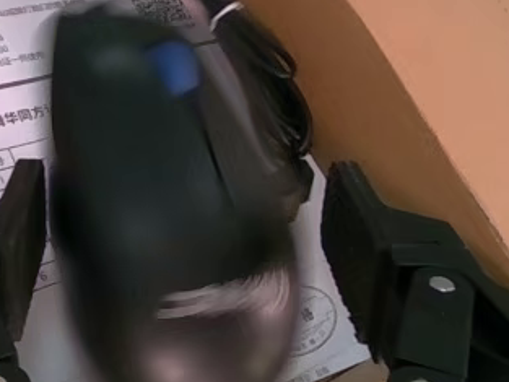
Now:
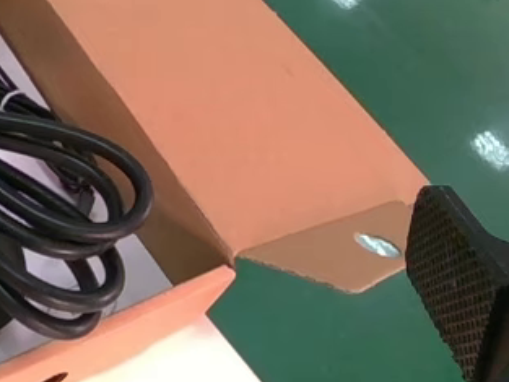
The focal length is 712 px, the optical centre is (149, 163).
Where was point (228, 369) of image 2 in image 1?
out of view
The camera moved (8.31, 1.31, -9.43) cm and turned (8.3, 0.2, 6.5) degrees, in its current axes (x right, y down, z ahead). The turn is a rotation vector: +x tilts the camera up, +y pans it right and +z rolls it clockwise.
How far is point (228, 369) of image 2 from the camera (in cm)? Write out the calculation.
Match in image 1: out of view, so can't triangulate
Depth by eye ≈ 35.9 cm
